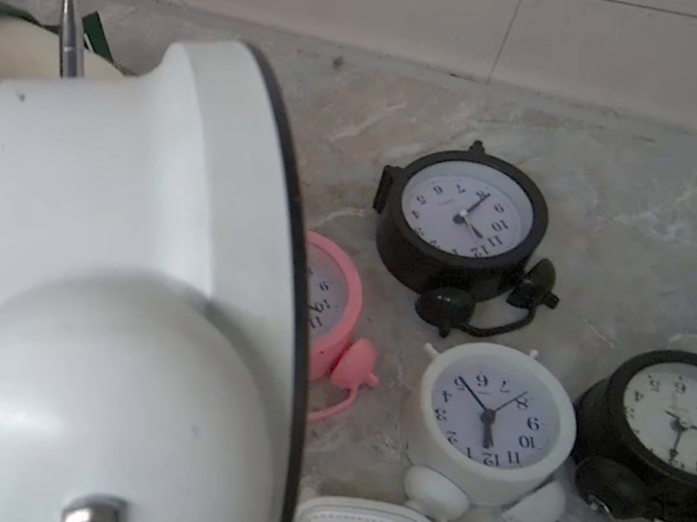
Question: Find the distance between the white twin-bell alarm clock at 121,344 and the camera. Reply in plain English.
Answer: Somewhere near 7.8 cm.

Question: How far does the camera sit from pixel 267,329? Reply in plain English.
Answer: 9.7 cm or so.

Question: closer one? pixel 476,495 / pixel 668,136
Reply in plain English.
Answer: That would be pixel 476,495.

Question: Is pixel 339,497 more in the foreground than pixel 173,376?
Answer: no

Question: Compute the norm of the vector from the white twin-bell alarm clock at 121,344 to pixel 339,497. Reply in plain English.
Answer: Estimated: 35.4 cm.

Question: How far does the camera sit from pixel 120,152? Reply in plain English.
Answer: 10.0 cm or so.

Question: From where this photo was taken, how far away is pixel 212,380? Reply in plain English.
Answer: Approximately 8.4 cm.

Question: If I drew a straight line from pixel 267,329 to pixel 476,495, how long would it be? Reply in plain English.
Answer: Just about 38.7 cm.

